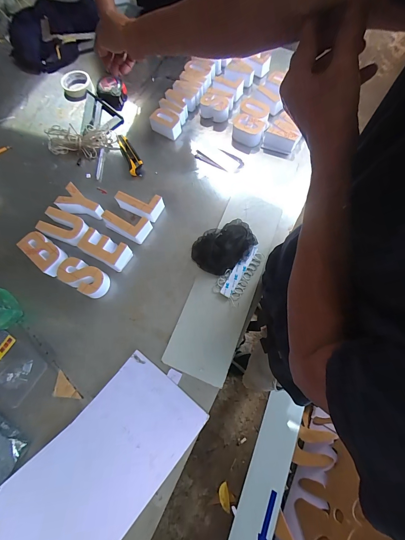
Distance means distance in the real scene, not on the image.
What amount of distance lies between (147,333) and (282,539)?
42.03 inches

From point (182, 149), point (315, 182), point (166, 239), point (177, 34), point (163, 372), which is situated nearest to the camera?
point (315, 182)

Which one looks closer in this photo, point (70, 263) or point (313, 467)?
point (70, 263)

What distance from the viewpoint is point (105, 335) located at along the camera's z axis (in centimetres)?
58.5

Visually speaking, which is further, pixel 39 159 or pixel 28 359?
pixel 39 159

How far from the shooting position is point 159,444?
0.510m

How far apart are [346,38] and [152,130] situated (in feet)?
2.039

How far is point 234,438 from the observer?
117.6 cm

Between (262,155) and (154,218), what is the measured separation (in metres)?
0.356

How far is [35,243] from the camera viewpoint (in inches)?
23.96

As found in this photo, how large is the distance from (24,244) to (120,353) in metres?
0.345

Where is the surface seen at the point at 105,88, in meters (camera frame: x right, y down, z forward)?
(-0.295, -0.551, 0.766)

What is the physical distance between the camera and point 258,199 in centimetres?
68.1

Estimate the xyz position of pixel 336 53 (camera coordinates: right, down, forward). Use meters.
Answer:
(0.127, -0.205, 0.237)

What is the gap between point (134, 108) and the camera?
0.794 metres

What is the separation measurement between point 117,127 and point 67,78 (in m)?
0.272

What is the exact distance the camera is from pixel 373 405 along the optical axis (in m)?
0.191

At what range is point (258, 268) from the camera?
2.016 feet

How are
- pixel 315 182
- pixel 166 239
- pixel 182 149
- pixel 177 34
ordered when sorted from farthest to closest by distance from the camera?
pixel 182 149 > pixel 166 239 > pixel 177 34 > pixel 315 182

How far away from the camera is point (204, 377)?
54.9cm

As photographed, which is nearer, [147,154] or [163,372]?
[163,372]

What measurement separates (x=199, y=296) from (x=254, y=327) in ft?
0.481

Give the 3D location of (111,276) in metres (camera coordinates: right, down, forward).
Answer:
(-0.221, 0.016, 0.630)
